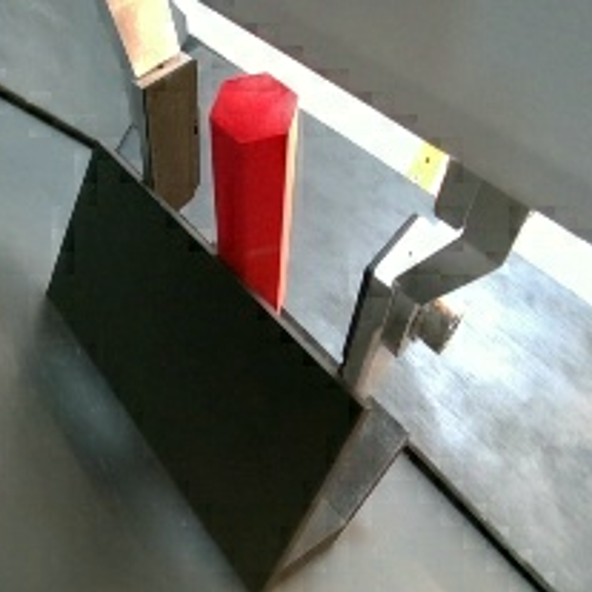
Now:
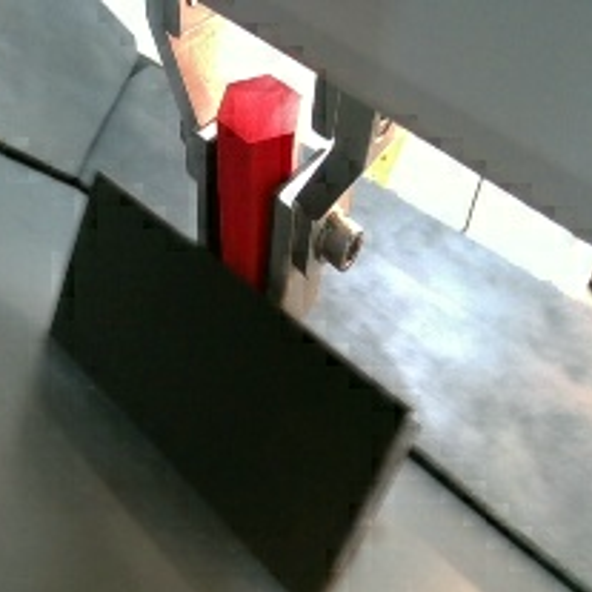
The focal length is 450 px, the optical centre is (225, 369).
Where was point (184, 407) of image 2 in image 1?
[161, 382]
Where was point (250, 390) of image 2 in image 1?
[219, 374]
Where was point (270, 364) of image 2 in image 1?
[239, 352]
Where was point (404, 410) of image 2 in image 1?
[358, 414]
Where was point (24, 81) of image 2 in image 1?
[73, 51]
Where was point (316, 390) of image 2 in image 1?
[278, 382]
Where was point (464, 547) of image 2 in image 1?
[457, 567]
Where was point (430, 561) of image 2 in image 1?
[410, 574]
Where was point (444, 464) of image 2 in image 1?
[455, 481]
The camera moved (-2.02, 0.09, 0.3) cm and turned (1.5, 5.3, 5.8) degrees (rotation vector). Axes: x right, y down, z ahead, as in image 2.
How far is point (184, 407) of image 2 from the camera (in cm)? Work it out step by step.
Same point in image 1: (161, 382)
Lens distortion: small, but non-square pixels can throw off triangulation
Depth by eye ≈ 13.7 cm
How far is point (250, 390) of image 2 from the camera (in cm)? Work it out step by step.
Same point in image 1: (219, 374)
Lens distortion: small
With the camera's turn undone = (219, 374) rotated by (-1.5, -5.3, -5.8) degrees = (178, 389)
Parallax in x = 178 - 250 = -72 px
Pixels from centre = 178 - 225 = -47 px
Depth = (focal length * move right - pixels from centre * move ahead) / parallax = (450 * (-2.02) - (-47) * 0.3) / (-72) = (-909 - (-14.1)) / (-72) = -894.9 / (-72) = 12.4 cm
